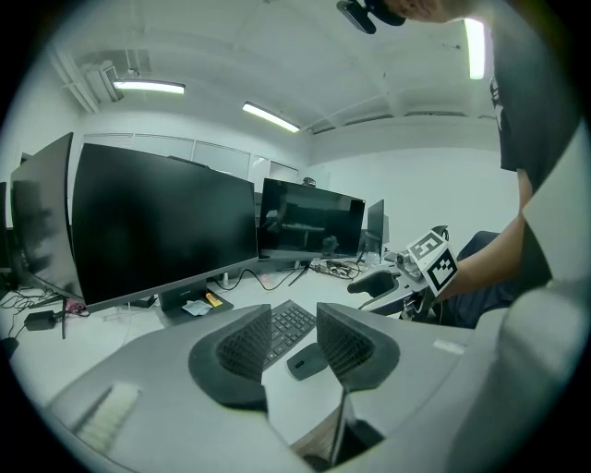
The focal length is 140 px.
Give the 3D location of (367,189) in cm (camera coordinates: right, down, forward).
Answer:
(151.8, -96.0, 265.7)

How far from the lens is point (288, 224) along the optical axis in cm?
62.4

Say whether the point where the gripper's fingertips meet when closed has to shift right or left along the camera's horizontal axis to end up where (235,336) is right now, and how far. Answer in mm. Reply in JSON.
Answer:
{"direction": "left", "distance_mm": 43}

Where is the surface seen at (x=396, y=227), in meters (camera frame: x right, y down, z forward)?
(1.885, -0.145, 2.269)

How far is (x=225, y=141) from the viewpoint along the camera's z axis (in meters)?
2.376

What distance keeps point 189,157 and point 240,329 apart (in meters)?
3.134

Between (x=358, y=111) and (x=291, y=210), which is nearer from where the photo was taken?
(x=291, y=210)

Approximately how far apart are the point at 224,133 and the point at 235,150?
41.9 cm

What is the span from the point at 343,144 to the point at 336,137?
36.3 cm

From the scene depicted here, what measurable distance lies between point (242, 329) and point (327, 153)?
4078 millimetres

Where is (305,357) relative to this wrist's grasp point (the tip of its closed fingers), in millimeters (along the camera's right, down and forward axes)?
(13, 212, 134)

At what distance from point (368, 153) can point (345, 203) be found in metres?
2.825

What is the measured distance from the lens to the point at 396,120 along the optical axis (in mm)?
2099

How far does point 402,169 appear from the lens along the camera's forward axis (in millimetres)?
2159

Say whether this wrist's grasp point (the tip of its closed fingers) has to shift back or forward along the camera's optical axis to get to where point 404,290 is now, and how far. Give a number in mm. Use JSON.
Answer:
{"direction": "forward", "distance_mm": 75}

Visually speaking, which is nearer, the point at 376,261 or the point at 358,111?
the point at 376,261

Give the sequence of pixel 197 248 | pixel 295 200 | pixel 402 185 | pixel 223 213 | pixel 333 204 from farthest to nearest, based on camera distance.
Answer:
pixel 402 185
pixel 333 204
pixel 295 200
pixel 223 213
pixel 197 248

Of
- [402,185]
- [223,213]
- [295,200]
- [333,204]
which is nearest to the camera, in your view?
[223,213]

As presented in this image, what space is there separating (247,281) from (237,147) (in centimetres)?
303.8

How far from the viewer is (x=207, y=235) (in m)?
0.361

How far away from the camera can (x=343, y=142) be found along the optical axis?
3.025m

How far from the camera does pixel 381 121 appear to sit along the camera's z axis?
2.330 m

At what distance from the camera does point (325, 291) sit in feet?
1.954

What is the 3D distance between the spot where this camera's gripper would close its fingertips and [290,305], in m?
0.379

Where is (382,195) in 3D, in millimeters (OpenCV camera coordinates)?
(1732, -799, 2453)

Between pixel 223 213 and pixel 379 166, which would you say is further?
pixel 379 166

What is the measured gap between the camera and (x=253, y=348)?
0.264 feet
